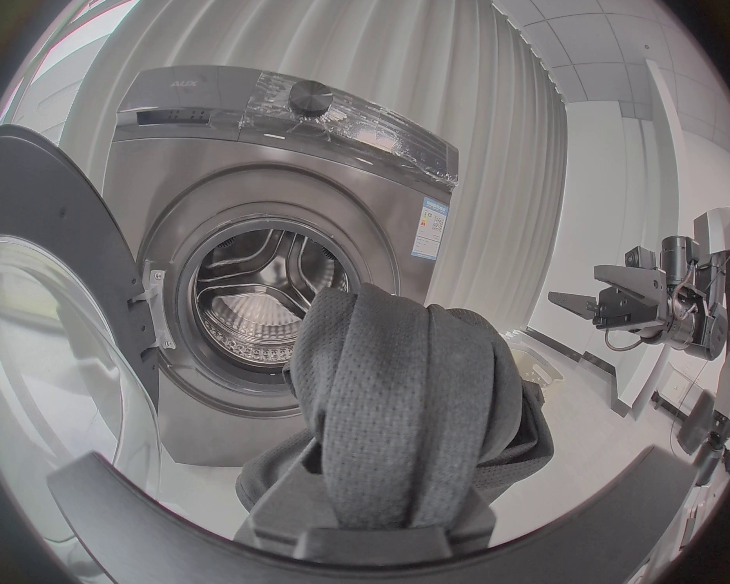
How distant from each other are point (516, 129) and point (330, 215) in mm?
1540

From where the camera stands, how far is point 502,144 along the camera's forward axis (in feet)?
2.942

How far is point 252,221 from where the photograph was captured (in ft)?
0.814

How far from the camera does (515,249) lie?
1.272 metres

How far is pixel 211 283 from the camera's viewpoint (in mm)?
494

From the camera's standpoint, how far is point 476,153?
2.774 ft

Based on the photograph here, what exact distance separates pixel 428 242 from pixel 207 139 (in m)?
0.388

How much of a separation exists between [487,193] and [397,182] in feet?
3.252

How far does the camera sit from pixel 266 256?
0.524 m

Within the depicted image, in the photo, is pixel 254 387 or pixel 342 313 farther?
pixel 254 387

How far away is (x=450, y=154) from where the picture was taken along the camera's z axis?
0.325m

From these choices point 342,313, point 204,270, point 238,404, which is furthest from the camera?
point 204,270

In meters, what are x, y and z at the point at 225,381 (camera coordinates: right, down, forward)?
(-0.253, 0.162, 0.307)

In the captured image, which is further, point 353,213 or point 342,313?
point 353,213

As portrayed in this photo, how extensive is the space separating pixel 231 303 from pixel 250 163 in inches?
17.24

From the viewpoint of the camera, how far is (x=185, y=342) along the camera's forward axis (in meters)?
0.257

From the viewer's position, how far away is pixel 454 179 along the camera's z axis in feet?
1.097

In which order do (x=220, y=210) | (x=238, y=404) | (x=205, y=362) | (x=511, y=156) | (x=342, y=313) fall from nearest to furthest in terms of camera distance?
(x=342, y=313), (x=220, y=210), (x=205, y=362), (x=238, y=404), (x=511, y=156)

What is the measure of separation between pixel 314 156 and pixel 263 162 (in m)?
0.068

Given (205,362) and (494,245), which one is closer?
(205,362)

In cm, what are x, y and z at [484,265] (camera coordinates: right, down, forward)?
(75.1, -16.4, 116.2)

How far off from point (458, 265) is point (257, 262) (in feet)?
3.160

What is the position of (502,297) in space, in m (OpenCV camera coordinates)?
(1.076, 0.045, 1.411)
